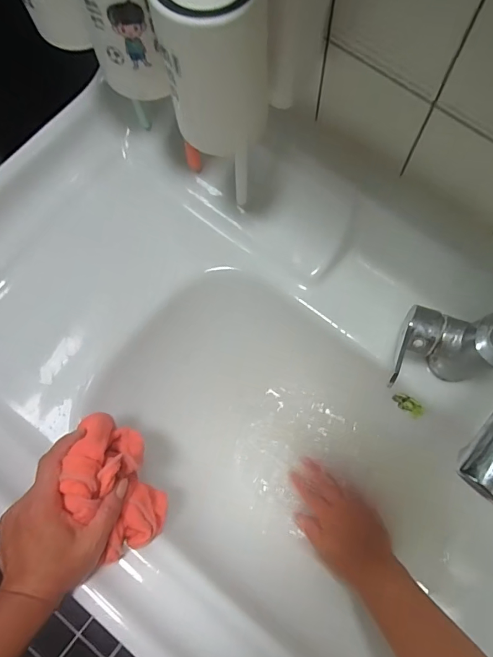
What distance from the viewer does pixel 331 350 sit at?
526mm

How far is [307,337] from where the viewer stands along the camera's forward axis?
1.744ft

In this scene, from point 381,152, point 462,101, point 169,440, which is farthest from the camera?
point 169,440

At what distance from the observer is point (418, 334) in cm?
36.2

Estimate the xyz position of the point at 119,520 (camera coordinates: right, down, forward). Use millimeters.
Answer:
(-113, 172, 362)

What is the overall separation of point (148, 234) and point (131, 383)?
20.1cm

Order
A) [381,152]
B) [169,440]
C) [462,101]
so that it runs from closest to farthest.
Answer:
[462,101], [381,152], [169,440]

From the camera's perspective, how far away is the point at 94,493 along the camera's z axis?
341mm

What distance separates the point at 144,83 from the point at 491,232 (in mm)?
315

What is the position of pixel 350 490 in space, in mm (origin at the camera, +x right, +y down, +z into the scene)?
(130, 203, 499)

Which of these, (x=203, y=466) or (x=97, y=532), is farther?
(x=203, y=466)

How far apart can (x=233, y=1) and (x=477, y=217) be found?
25.8 centimetres

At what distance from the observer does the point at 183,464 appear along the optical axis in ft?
1.601

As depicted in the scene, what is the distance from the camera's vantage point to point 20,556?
0.320 meters

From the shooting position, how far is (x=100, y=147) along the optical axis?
0.507 meters

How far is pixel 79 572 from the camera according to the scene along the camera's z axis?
332 millimetres

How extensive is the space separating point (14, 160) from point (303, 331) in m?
0.378

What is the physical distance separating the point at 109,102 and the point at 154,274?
19.9 centimetres

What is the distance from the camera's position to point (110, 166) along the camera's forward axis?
0.517 metres

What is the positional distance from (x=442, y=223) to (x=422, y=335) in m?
0.115

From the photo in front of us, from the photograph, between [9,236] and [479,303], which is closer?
[479,303]

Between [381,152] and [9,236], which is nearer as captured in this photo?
[381,152]

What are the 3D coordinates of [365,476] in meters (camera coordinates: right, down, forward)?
(0.147, 0.184, 0.494)
